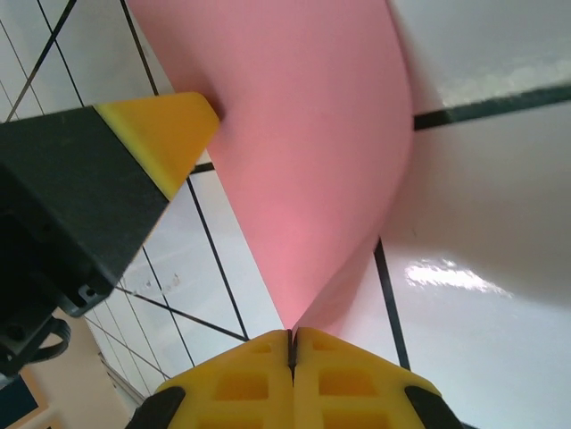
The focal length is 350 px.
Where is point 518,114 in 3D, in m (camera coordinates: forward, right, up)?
(0.073, 0.049, 0.022)

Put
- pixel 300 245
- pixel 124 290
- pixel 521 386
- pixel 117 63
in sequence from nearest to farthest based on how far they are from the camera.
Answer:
pixel 521 386
pixel 300 245
pixel 117 63
pixel 124 290

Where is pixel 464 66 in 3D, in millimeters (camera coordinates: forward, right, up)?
(76, 39, 33)

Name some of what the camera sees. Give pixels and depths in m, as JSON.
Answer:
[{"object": "sheet", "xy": [303, 134], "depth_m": 0.114}]

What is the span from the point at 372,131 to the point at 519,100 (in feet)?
0.12

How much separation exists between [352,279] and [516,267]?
0.170ft

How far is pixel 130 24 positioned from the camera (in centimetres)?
15.7

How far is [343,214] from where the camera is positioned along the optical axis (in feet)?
0.38

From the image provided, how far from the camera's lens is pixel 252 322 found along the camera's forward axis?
0.19 meters

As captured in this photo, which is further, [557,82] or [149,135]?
[149,135]

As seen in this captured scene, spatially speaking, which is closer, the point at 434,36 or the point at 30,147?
the point at 434,36

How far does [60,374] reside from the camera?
60.6 cm

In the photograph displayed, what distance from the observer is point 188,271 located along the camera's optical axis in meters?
0.22

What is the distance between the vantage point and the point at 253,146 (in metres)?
0.13

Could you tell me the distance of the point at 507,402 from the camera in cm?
10.1

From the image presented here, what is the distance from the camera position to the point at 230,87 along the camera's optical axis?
0.13 meters

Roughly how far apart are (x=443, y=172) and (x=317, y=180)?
0.04m

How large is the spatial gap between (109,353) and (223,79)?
1.911 ft
